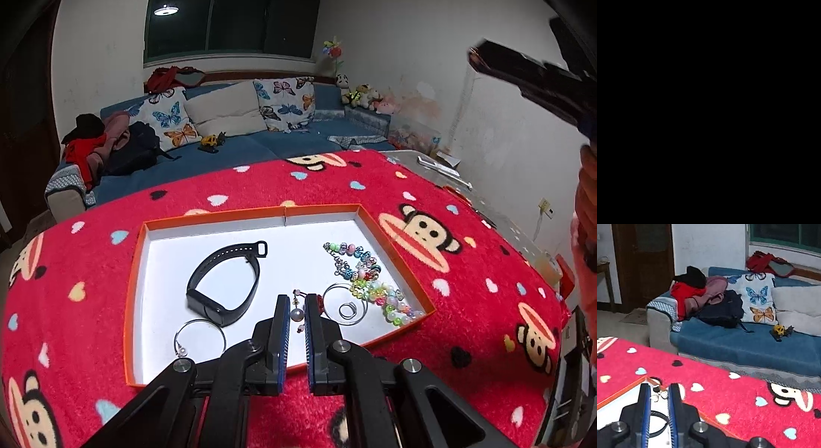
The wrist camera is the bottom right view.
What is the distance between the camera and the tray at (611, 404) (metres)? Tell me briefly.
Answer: Somewhere near 0.372 metres.
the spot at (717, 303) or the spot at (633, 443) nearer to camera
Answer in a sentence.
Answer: That would be the spot at (633, 443).
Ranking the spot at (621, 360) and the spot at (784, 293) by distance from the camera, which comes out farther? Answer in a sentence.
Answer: The spot at (784, 293) is the more distant one.
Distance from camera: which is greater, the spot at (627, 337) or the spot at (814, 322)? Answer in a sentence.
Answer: It would be the spot at (627, 337).
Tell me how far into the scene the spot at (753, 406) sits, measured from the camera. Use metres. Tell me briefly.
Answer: Looks like 0.422 metres.
